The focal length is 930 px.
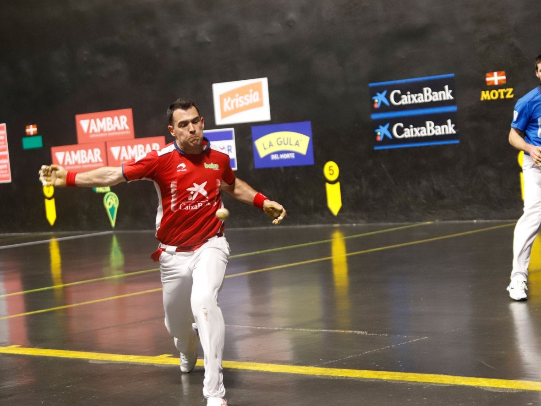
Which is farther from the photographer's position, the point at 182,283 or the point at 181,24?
the point at 181,24

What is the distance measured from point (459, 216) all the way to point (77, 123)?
28.2 ft

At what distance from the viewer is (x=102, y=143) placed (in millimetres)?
19406

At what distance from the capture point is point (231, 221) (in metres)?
18.2

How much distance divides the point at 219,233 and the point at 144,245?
33.0 feet

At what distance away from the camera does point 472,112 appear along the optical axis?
15.2 meters

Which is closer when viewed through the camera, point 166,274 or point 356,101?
point 166,274

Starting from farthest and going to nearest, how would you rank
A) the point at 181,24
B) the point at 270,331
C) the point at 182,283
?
the point at 181,24
the point at 270,331
the point at 182,283

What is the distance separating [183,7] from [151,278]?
319 inches

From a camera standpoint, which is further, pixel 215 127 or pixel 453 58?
pixel 215 127

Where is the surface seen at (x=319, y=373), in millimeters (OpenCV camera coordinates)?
(314, 1079, 5908)

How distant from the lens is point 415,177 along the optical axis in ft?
52.1

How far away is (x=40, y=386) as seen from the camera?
6.14m

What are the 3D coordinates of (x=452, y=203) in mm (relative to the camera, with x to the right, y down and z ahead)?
(3036, 4, 15560)

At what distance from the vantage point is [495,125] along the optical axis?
1498cm

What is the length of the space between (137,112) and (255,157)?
2866 mm

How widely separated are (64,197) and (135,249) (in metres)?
5.96

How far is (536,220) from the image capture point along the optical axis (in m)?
8.13

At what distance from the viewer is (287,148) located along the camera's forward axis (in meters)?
17.2

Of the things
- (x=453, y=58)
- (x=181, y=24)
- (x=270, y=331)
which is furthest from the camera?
(x=181, y=24)

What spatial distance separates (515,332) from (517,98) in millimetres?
8670

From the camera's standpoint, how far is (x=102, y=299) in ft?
32.6

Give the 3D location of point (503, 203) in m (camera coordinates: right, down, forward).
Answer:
(3.76, 0.01, 15.03)
